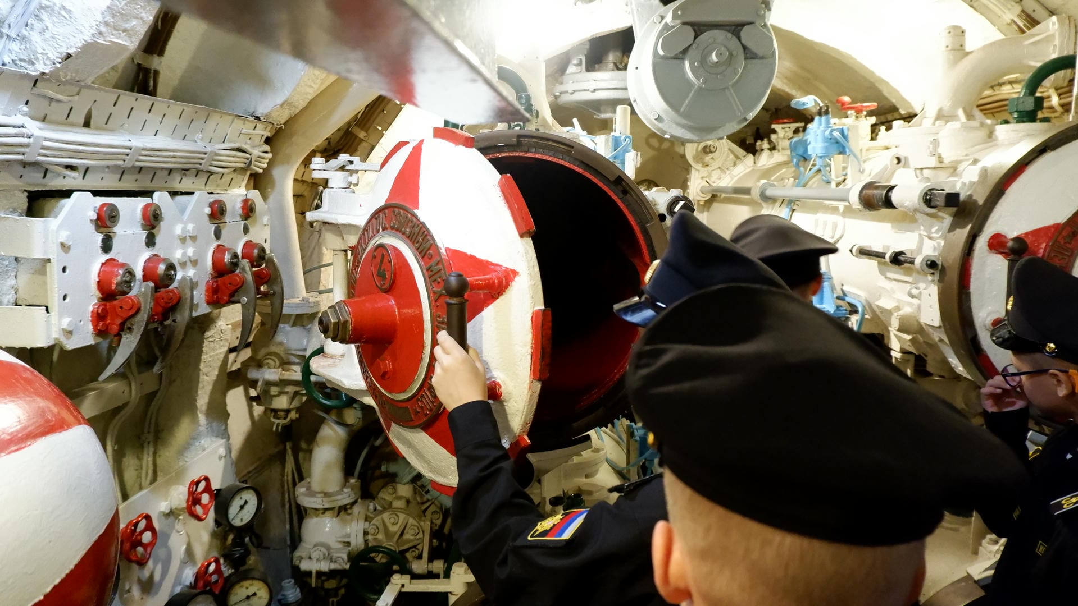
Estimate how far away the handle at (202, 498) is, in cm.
138.5
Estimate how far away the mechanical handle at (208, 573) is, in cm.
142.2
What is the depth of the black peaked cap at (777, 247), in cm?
168.0
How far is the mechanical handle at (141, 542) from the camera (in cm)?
121.2
